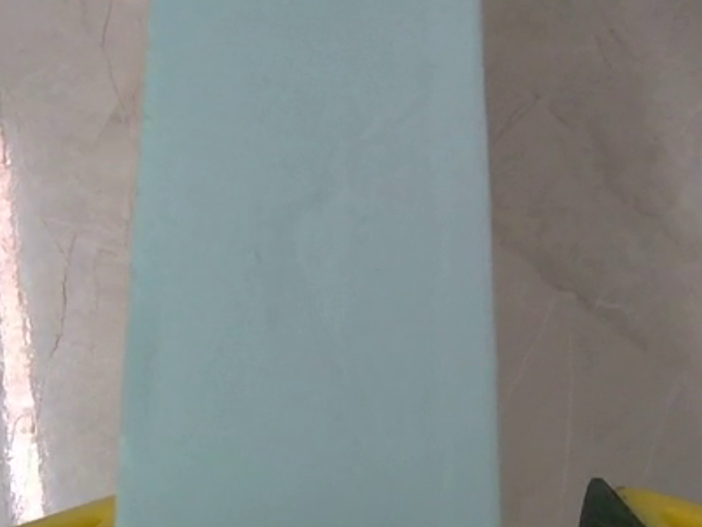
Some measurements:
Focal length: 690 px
The distance of the paper box at (313, 288) from the surface at (674, 117) is about 15.5 cm.
Of the surface at (75, 168) and the paper box at (313, 288), the one in front from the camera's view is the paper box at (313, 288).
Relative to the camera, the surface at (681, 484) sits at a depth of 16.9 cm.
